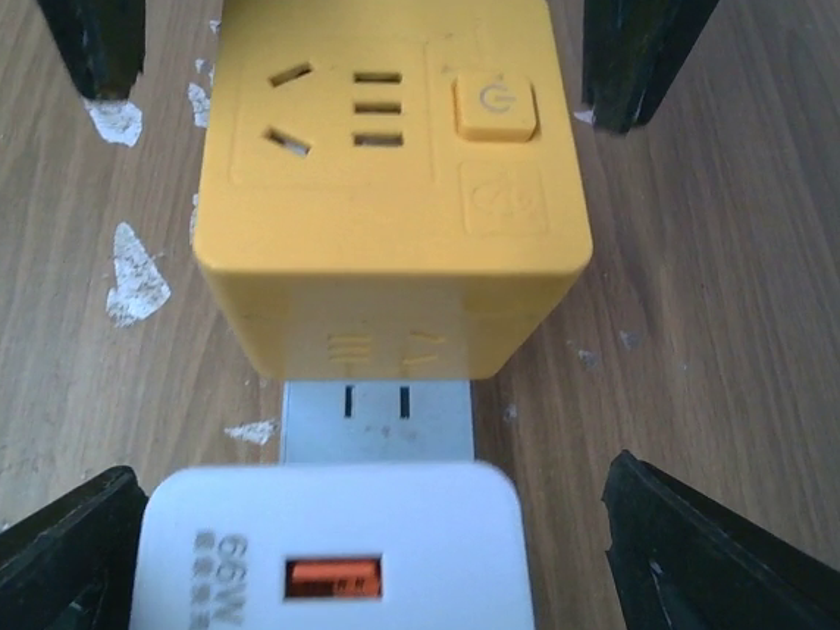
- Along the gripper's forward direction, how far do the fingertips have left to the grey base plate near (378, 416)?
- About 1.4 in.
